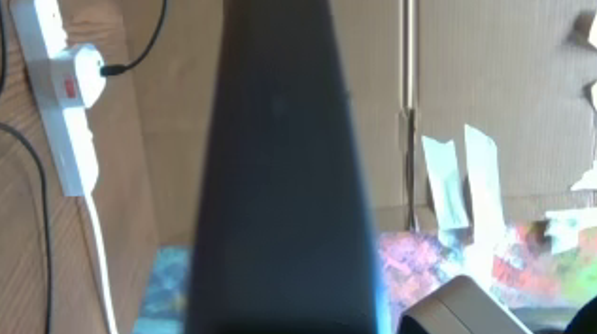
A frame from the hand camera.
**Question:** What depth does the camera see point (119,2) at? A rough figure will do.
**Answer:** 908 mm

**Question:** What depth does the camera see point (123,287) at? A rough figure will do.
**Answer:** 795 mm

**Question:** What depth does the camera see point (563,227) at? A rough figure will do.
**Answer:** 1106 mm

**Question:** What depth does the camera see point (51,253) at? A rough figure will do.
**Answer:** 556 mm

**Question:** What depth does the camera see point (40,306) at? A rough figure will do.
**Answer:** 521 mm

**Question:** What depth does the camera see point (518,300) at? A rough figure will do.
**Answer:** 1154 mm

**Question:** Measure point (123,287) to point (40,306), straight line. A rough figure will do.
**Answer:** 277 mm

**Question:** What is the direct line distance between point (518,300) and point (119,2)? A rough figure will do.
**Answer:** 862 mm

